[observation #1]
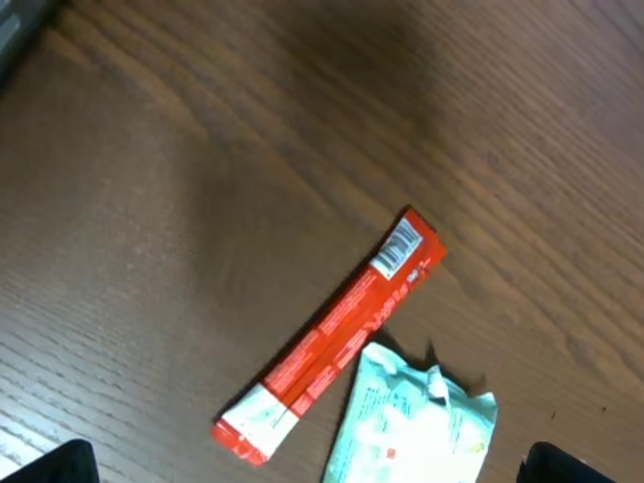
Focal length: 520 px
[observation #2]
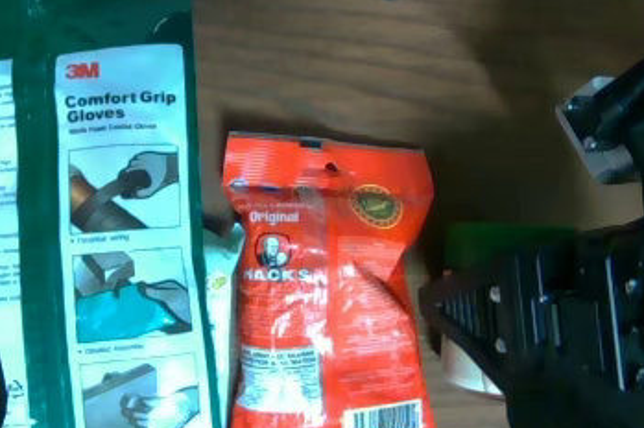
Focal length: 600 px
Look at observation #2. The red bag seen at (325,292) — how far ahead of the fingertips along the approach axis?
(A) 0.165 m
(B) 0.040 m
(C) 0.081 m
A
